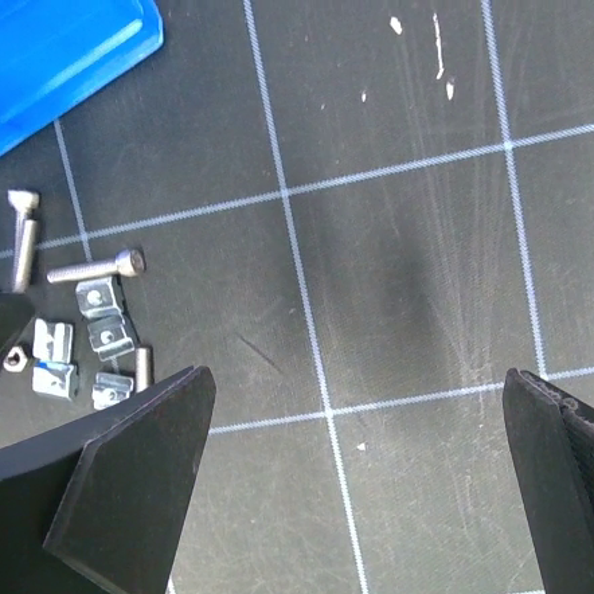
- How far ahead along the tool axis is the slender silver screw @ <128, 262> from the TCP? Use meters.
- Approximately 0.103 m
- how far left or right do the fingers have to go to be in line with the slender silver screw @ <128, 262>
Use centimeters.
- Left 11.3 cm
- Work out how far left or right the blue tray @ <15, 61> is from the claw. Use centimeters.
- Left 13.6 cm
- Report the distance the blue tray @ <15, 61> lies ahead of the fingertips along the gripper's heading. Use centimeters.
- Approximately 12.8 cm
